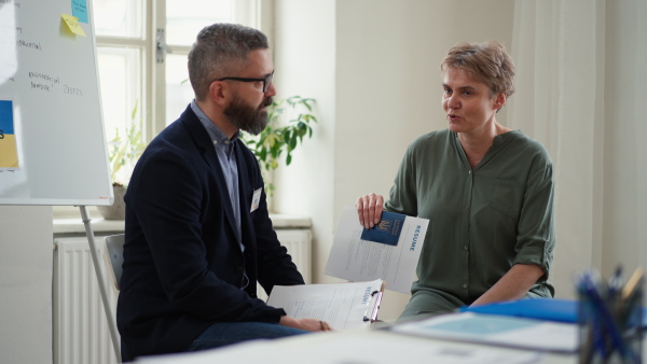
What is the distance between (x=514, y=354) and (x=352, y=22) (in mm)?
2595

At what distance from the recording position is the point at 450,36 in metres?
3.40

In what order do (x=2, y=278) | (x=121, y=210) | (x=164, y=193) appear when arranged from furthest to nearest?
(x=121, y=210) → (x=2, y=278) → (x=164, y=193)

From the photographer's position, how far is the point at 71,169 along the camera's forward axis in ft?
7.83

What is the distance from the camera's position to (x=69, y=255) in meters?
2.93

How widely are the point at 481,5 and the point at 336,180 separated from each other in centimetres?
112

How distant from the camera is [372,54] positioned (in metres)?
3.28

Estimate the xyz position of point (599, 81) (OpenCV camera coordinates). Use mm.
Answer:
(1085, -397, 2822)

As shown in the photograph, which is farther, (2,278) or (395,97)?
(395,97)

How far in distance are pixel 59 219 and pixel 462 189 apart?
75.1 inches

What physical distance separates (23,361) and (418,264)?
157cm

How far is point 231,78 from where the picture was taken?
1947 millimetres

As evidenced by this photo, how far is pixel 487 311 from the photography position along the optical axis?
1074 mm

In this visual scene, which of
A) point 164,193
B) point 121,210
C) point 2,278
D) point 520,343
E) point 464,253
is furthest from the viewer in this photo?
point 121,210

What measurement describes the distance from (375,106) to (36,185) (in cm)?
158

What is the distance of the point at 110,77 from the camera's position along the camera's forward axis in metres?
3.49

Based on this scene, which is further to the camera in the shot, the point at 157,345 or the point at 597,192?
the point at 597,192

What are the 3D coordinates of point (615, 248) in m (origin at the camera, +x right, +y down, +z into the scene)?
(1.16, 0.26, 2.84)

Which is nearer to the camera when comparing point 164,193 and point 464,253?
point 164,193

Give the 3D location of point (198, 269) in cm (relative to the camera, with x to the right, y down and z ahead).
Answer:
(-29, 20, 165)

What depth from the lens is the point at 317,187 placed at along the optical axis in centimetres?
338

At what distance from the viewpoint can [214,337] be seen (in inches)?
64.9

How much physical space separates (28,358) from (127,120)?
1261 millimetres
